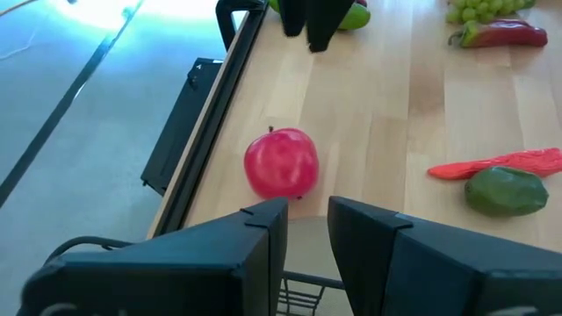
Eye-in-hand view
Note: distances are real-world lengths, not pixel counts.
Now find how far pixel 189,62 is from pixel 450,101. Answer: The distance is about 1.57 meters.
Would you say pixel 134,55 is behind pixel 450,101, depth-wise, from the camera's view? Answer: Yes.
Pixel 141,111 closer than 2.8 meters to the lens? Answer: Yes.
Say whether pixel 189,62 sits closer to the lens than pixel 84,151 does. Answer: No.
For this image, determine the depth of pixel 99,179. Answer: The depth is 1.31 meters.
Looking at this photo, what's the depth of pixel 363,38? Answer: Approximately 0.46 meters.
